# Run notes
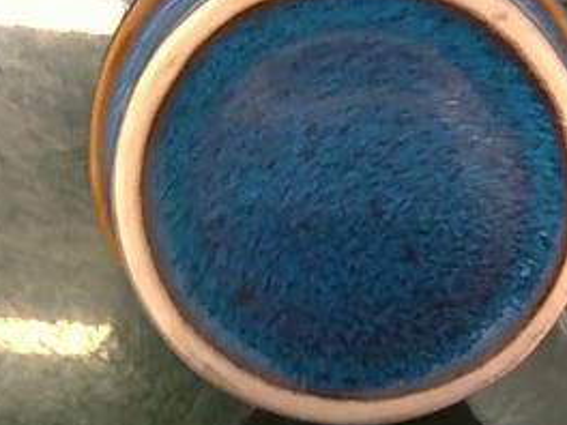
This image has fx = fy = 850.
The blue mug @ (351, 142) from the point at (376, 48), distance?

10 millimetres

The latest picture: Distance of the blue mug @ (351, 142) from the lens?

92 millimetres

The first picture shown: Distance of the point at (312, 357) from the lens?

97 millimetres

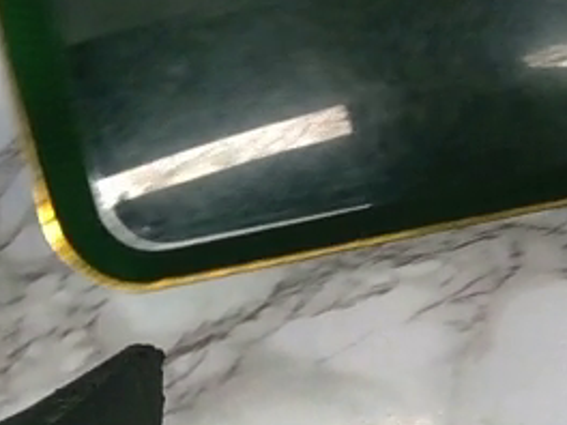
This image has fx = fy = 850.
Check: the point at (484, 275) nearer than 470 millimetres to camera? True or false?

true

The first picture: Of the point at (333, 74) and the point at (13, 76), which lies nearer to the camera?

the point at (333, 74)

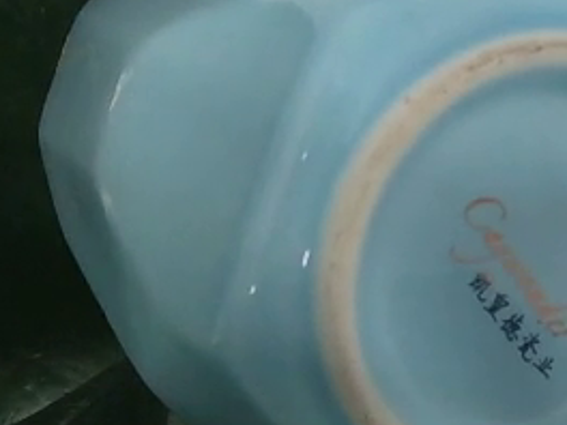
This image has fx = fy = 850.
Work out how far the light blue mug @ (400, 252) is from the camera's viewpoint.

80 millimetres

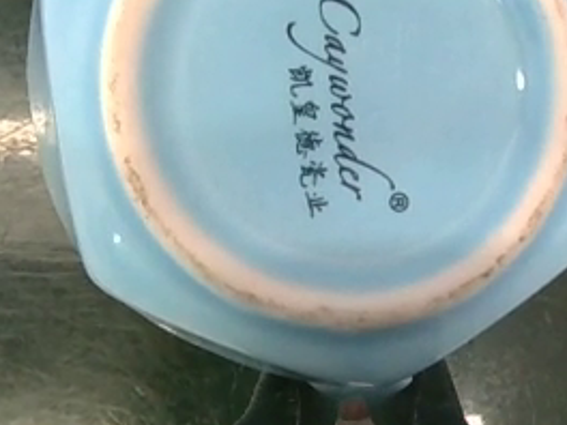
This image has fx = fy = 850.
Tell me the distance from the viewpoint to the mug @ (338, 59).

95 millimetres

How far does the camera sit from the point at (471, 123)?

95 millimetres

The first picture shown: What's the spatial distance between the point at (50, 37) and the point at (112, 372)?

68 millimetres

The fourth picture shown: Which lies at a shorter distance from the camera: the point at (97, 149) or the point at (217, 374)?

the point at (97, 149)

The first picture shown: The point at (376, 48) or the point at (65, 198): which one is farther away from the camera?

the point at (65, 198)

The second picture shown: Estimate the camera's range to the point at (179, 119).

297 millimetres

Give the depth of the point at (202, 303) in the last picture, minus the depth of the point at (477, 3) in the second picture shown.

-170 millimetres

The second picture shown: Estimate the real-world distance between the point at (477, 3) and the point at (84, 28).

134 millimetres

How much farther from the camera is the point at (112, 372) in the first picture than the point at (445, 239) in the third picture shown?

99 millimetres

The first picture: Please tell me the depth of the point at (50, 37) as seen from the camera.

165 millimetres

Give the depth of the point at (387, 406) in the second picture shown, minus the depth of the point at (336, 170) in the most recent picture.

197 millimetres

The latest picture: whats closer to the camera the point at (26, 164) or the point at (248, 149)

the point at (248, 149)

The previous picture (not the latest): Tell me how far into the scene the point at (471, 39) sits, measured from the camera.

77 millimetres

